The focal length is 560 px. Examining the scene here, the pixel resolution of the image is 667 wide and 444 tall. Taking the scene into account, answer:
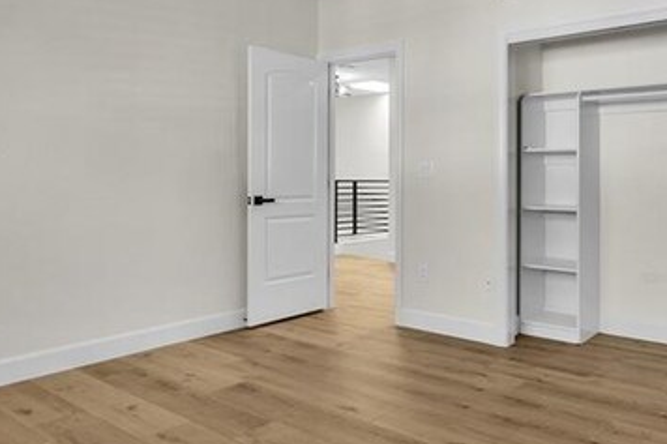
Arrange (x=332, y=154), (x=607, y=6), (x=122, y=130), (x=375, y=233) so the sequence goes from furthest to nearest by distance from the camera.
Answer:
1. (x=375, y=233)
2. (x=332, y=154)
3. (x=122, y=130)
4. (x=607, y=6)

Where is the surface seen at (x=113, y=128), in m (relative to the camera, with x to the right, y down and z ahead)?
(-1.40, -0.62, 3.93)

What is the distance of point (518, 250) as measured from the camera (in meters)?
4.00

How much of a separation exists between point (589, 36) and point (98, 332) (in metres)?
3.88

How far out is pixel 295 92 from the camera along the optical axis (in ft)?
15.5

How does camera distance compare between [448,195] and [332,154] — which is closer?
[448,195]

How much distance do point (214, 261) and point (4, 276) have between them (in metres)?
1.34

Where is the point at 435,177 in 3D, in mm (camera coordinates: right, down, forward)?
(803, -351, 4230)

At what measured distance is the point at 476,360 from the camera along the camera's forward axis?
3543 millimetres

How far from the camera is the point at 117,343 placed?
13.1 feet

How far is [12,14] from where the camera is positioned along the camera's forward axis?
350cm

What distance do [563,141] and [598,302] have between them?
1.24 meters

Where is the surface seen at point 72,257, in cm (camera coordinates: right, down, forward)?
(-157, 21, 379)

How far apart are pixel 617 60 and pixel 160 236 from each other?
11.5 ft

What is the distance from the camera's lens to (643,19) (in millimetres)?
3056

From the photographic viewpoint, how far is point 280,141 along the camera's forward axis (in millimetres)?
4663

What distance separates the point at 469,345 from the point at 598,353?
87cm

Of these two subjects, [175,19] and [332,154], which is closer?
[175,19]

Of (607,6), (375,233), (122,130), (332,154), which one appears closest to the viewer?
(607,6)

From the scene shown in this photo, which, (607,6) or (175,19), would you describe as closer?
(607,6)

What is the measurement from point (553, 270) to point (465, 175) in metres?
0.95

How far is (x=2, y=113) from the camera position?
350cm

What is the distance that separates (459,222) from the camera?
13.4 ft
